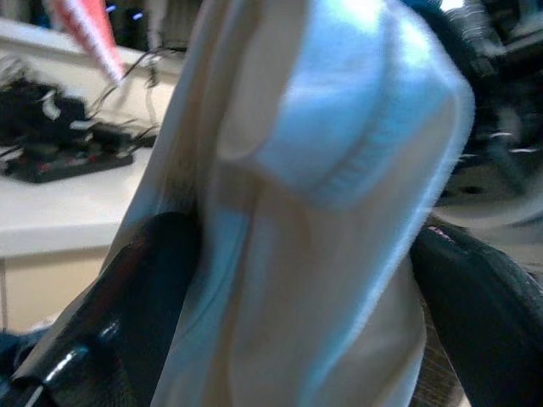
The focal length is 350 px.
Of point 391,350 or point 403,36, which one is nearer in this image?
point 403,36

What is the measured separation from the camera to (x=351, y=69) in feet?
0.208

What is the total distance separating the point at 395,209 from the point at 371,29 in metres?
0.035

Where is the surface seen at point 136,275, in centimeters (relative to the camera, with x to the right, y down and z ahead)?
(-2.6, 1.4, 6.5)

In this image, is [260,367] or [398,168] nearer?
[398,168]

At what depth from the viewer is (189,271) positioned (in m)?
0.088

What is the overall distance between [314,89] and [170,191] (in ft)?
0.166

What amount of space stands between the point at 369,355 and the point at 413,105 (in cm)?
6.3

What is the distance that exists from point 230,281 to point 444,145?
0.062m

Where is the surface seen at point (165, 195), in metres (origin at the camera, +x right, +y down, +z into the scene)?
(-0.030, -0.002, 0.095)

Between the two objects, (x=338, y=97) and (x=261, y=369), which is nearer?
(x=338, y=97)

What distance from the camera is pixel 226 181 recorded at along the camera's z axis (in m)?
0.086

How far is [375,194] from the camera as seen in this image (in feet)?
0.231

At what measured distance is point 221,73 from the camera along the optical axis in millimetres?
79

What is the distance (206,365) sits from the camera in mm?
100

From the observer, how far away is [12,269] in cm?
43.1

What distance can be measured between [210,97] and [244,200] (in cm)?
2.6

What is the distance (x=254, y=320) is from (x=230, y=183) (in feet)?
0.125

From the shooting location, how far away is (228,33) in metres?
0.076

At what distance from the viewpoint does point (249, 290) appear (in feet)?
0.303

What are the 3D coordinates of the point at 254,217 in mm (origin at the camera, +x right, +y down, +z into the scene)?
(-5, 4, 87)
